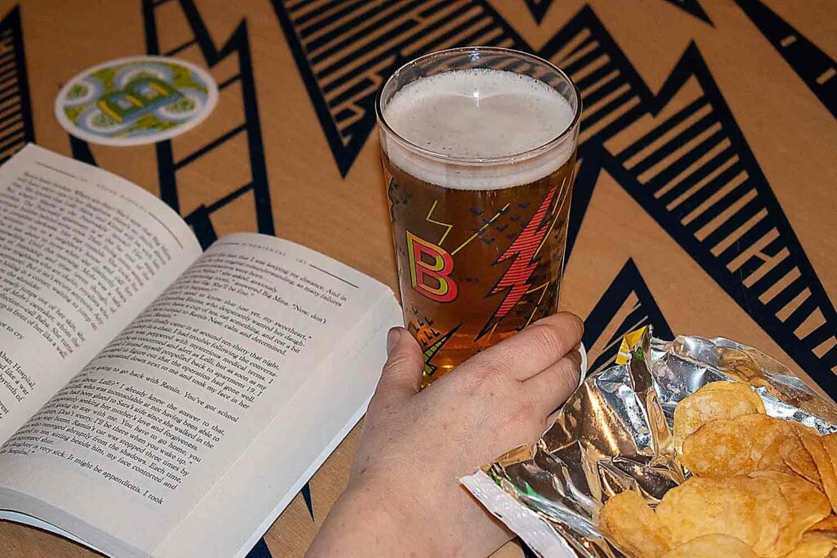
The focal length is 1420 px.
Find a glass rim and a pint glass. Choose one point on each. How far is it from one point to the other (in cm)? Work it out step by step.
Glass rim: pixel (481, 159), depth ≈ 59.7 cm
Pint glass: pixel (477, 195), depth ≈ 61.0 cm
Offset across the image ≈ 1.4 cm
Depth offset = 61.0 - 59.7 = 1.3 cm
Distance = √(offset across the image² + depth offset²) = √(1.4² + 1.3²) = 1.9 cm
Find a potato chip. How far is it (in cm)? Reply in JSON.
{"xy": [731, 444], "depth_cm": 58.8}
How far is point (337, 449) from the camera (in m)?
0.685
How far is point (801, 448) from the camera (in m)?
0.581
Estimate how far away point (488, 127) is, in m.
0.649
